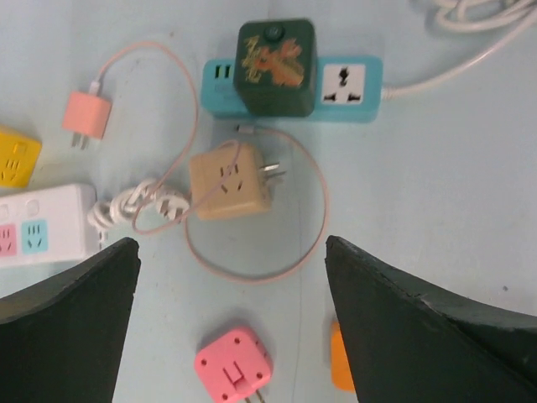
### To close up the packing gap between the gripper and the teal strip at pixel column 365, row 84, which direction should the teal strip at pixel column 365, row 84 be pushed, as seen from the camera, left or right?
Left

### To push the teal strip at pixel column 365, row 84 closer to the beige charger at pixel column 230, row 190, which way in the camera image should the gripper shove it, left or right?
Left

